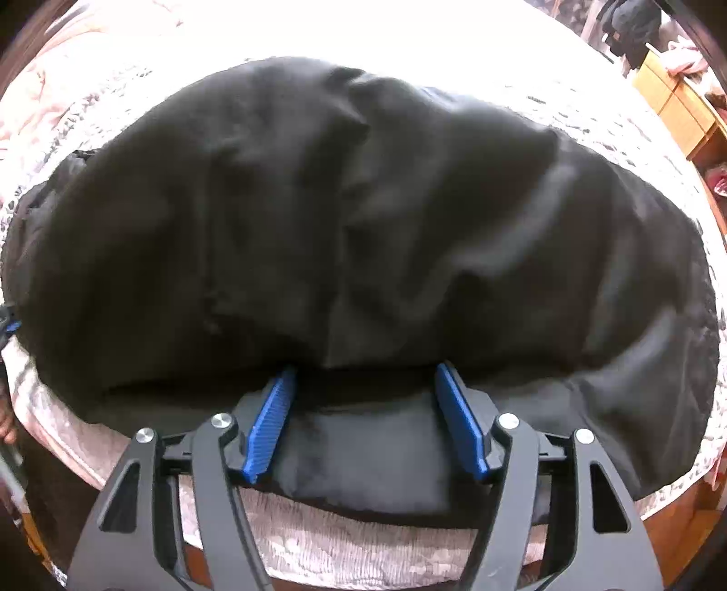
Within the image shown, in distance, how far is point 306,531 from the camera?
10.1 centimetres

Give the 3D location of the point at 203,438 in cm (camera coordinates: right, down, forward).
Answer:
(-4.7, 4.1, 6.4)

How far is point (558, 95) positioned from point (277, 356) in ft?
1.114

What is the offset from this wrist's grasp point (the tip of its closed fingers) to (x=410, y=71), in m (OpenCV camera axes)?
(0.039, -0.232, 0.051)

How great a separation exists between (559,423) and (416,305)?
0.090 meters

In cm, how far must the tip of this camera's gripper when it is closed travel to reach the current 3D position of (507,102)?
23.5

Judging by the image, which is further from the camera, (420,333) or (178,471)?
(420,333)

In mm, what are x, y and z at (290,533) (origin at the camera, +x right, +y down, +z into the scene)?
(-37, 119, 100)

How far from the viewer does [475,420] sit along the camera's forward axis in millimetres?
78

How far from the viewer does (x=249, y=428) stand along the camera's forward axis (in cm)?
7.4

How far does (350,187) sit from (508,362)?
103 millimetres

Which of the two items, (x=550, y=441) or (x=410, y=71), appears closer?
(x=550, y=441)

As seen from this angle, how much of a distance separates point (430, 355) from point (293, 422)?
0.065 metres

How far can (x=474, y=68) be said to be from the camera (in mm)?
186

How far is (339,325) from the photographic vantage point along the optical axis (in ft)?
0.353

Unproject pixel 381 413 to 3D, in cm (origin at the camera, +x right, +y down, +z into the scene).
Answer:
(0.8, 4.9, 11.2)

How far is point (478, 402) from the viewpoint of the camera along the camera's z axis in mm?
86

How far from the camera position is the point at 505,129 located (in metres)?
0.091

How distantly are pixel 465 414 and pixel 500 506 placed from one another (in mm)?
38

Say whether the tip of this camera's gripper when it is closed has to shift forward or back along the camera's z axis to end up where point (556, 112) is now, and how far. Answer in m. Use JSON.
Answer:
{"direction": "forward", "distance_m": 0.038}

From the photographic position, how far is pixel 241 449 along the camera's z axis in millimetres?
65

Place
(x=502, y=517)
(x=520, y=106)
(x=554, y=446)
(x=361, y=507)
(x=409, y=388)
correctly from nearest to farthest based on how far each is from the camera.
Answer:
1. (x=502, y=517)
2. (x=554, y=446)
3. (x=361, y=507)
4. (x=409, y=388)
5. (x=520, y=106)

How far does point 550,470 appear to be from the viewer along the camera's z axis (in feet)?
0.199

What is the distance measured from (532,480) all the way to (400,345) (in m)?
0.071

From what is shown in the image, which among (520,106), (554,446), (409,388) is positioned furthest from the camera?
(520,106)

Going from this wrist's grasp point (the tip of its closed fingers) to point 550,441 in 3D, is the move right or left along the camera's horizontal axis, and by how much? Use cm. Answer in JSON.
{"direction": "right", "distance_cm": 6.0}

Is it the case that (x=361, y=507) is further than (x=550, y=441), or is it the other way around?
(x=361, y=507)
